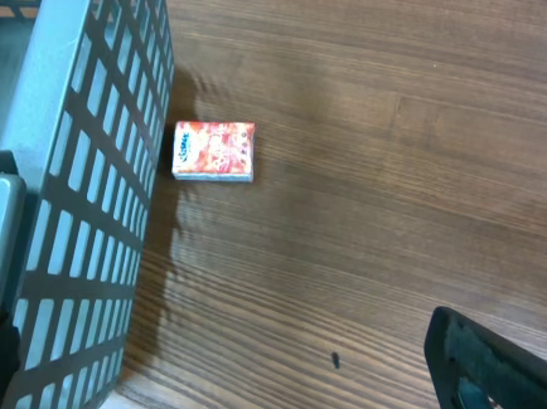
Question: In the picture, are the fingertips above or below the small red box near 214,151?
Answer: Below.

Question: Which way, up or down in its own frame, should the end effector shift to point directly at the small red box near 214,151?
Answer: Down.

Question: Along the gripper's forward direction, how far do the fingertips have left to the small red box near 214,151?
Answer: Around 276 millimetres.

